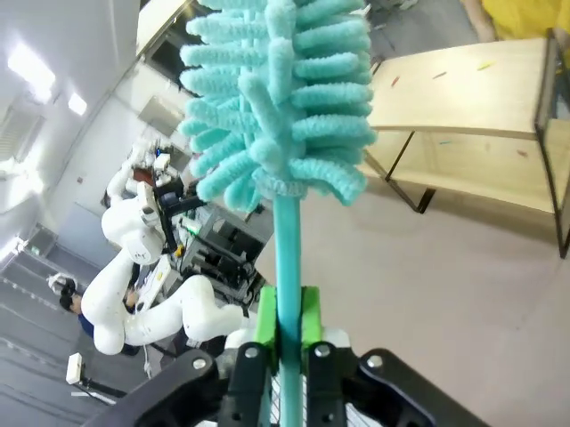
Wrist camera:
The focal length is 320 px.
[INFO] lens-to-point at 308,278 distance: 100 centimetres
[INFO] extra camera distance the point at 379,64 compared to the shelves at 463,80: 21 centimetres
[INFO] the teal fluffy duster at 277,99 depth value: 10 centimetres
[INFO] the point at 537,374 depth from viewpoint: 39 centimetres
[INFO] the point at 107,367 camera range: 366 centimetres
